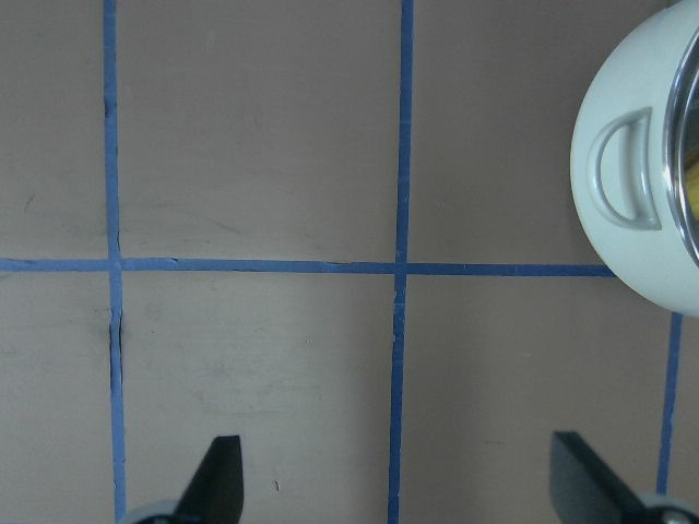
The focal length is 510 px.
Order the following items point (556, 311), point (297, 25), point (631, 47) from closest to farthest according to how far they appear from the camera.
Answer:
point (631, 47)
point (297, 25)
point (556, 311)

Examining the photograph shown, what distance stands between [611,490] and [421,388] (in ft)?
1.060

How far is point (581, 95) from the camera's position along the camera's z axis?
41.0cm

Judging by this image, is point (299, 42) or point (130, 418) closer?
point (299, 42)

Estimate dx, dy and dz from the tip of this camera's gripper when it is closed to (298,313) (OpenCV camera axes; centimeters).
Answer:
(-5.8, -1.4, 26.2)

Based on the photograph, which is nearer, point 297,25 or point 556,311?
point 297,25

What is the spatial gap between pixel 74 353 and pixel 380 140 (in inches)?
12.22

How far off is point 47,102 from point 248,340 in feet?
0.821

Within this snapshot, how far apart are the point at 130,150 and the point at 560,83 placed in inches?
13.87

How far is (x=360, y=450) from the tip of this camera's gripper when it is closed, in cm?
29.4

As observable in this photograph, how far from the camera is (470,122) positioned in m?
0.411

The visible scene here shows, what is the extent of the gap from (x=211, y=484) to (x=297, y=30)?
0.369 metres

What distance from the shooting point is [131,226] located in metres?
0.413

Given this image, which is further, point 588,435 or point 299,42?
point 588,435

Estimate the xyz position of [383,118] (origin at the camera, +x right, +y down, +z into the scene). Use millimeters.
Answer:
(24, -116, 409)

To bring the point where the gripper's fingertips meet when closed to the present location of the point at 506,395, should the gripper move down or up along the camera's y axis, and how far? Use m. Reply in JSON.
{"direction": "down", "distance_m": 0.057}

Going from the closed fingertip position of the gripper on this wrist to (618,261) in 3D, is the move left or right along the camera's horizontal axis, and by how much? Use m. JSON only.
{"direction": "right", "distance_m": 0.179}

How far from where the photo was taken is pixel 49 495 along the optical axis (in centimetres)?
43.4

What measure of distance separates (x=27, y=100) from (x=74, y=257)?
0.130m

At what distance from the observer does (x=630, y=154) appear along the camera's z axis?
1.014 feet

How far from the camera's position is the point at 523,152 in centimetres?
41.4

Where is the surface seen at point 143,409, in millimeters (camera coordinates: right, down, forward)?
(-179, 126, 428)

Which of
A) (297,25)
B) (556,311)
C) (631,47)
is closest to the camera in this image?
(631,47)

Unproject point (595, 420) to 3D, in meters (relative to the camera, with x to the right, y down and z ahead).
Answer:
(0.209, 0.138, 0.437)

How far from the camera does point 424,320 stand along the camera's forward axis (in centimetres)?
42.5

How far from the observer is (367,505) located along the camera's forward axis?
0.440 metres

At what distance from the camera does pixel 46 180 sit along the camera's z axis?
16.09 inches
